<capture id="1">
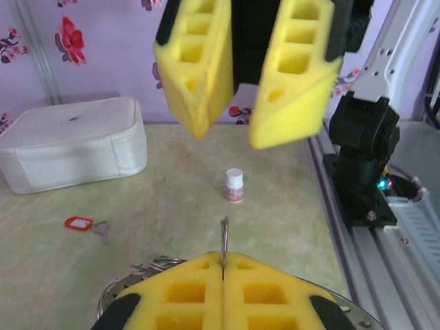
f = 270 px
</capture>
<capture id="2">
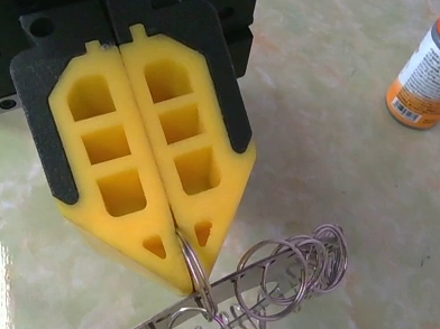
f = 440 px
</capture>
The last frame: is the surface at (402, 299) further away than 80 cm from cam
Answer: No
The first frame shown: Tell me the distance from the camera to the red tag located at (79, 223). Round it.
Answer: 41 cm
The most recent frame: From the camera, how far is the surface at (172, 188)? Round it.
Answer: 11 cm
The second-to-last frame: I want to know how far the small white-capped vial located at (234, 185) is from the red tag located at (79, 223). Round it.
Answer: 25 cm
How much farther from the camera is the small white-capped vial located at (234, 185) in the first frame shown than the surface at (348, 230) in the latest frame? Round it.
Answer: 7 cm
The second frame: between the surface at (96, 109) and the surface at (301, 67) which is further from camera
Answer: The surface at (301, 67)
